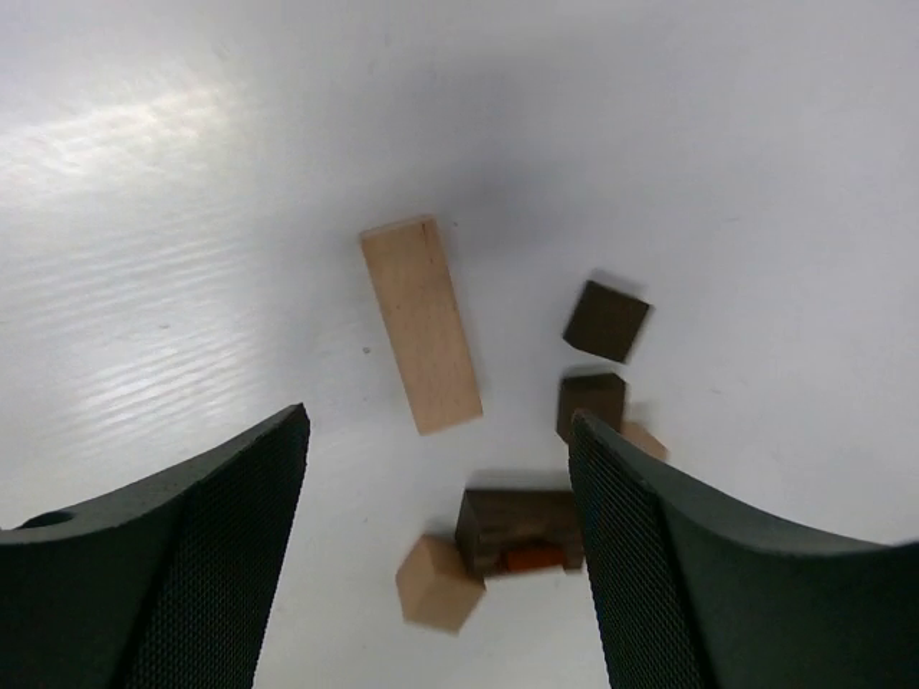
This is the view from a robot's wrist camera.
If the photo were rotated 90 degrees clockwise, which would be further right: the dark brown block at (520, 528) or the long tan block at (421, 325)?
The long tan block
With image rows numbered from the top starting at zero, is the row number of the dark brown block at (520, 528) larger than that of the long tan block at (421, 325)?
Yes
